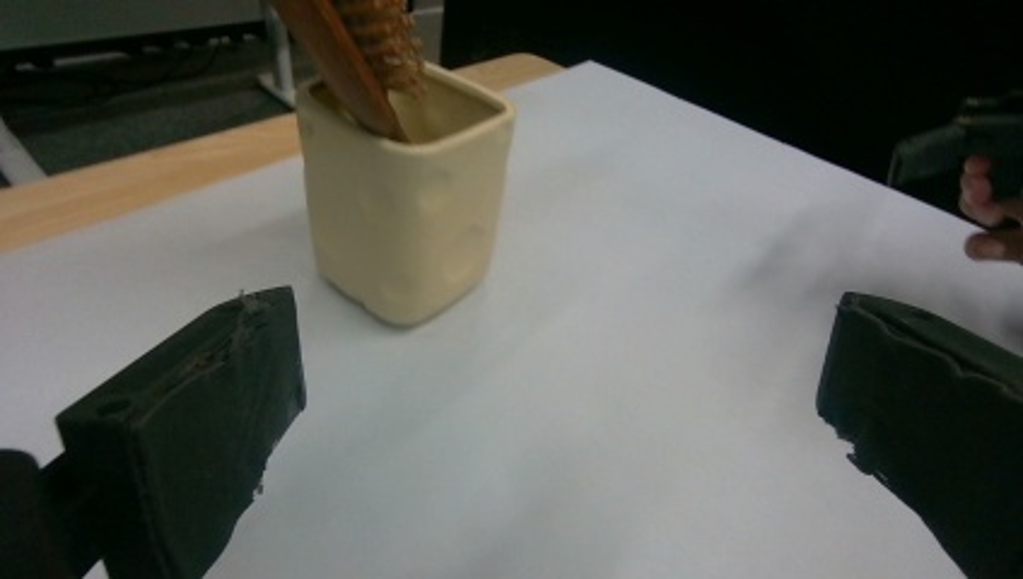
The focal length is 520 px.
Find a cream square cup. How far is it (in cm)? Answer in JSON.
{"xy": [404, 199], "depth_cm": 22.2}
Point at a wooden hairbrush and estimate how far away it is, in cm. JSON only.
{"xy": [355, 39], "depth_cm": 18.5}
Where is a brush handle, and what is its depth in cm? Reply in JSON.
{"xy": [322, 44], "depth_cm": 17.7}
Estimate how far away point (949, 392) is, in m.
0.066
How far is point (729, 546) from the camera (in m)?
0.224
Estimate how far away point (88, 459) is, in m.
0.055
